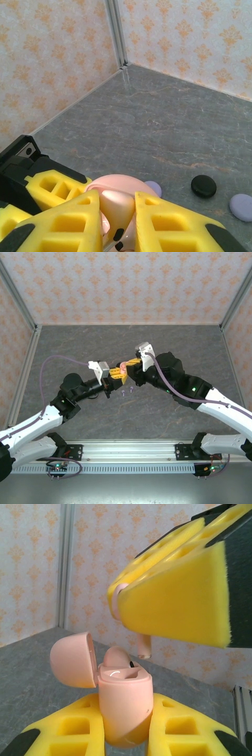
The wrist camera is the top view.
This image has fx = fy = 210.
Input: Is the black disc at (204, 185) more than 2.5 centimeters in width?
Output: yes
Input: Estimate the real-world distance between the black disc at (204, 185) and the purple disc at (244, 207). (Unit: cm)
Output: about 7.7 centimeters
